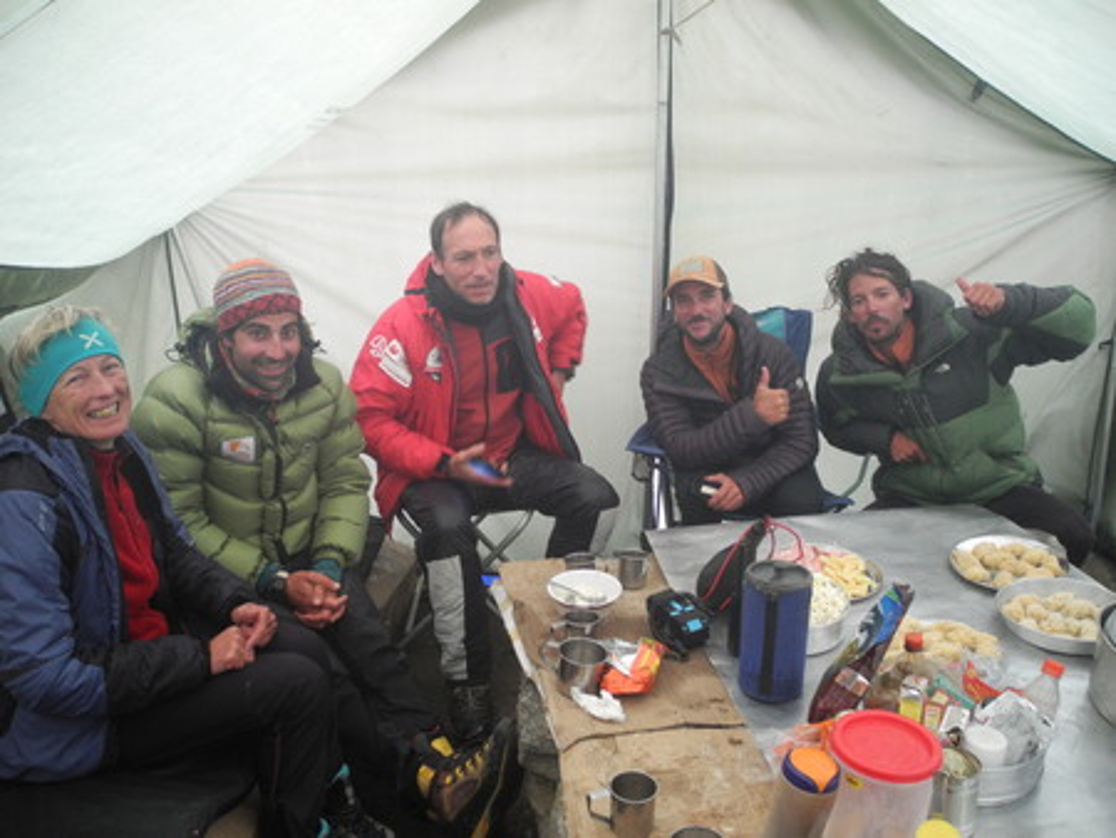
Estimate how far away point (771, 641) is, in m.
1.46
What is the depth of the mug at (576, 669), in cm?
155.5
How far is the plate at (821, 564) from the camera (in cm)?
194.3
